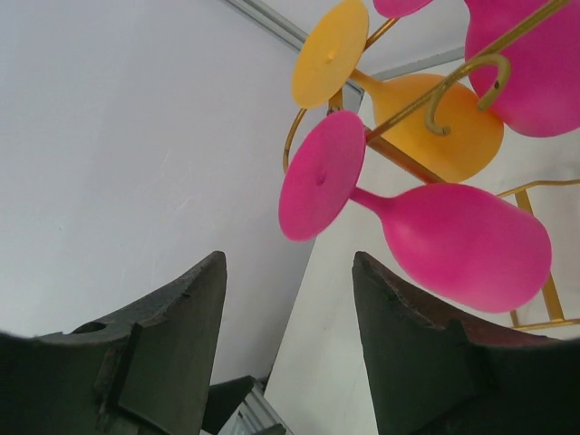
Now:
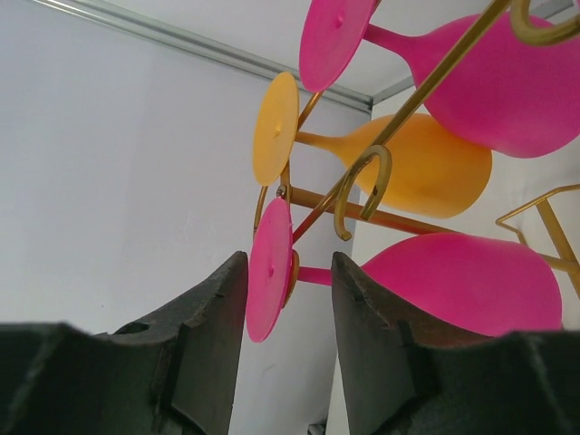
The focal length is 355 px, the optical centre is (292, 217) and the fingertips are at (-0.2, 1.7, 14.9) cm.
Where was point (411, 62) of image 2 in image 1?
[476, 18]
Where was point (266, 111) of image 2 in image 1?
[317, 39]
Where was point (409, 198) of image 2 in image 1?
[426, 153]
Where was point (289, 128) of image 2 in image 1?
[349, 54]
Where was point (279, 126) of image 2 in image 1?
[332, 54]
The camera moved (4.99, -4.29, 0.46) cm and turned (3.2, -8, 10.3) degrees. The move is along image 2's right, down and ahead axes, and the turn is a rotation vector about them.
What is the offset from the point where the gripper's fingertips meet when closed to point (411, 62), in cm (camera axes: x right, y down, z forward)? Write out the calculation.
Same point in image 1: (476, 18)
Lens distortion: small
Corrected for the turn = (476, 18) rotated by (-3.2, 8, -10.3) degrees = (496, -6)
Disparity in x = 496 - 411 = 85 px
Pixels from centre = 496 - 292 = 204 px
Depth = (focal length × move right - pixels from centre × move ahead) / disparity = (355 × 4.99 - 204 × 0.46) / 85 = (1771.45 - 93.84) / 85 = 1677.61 / 85 = 19.7 cm
Right of the camera = (x - centre x) × depth / focal length = (411 - 292) × 19.7 / 355 = 6.6 cm
Down from the camera = (y - centre y) × depth / focal length = (62 - 217) × 19.7 / 355 = -8.6 cm
Offset = (right, down, depth) - fingertips = (6.6, -8.6, 19.7) - (-0.2, 1.7, 14.9) = (6.8, -10.3, 4.8) cm
Is that point where the fingertips would close? no
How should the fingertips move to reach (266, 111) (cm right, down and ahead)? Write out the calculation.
Same point in image 1: (317, 39)
Lens distortion: small
Corrected for the turn = (317, 39) rotated by (-3.2, 8, -10.3) degrees = (336, 55)
Disparity in x = 336 - 266 = 70 px
Pixels from centre = 336 - 292 = 44 px
Depth = (focal length × move right - pixels from centre × move ahead) / disparity = (355 × 4.99 - 44 × 0.46) / 70 = (1771.45 - 20.24) / 70 = 1751.21 / 70 = 25.0 cm
Right of the camera = (x - centre x) × depth / focal length = (266 - 292) × 25.0 / 355 = -1.8 cm
Down from the camera = (y - centre y) × depth / focal length = (111 - 217) × 25.0 / 355 = -7.5 cm
Offset = (right, down, depth) - fingertips = (-1.8, -7.5, 25.0) - (-0.2, 1.7, 14.9) = (-1.6, -9.2, 10.1) cm
Is that point where the fingertips would close? no
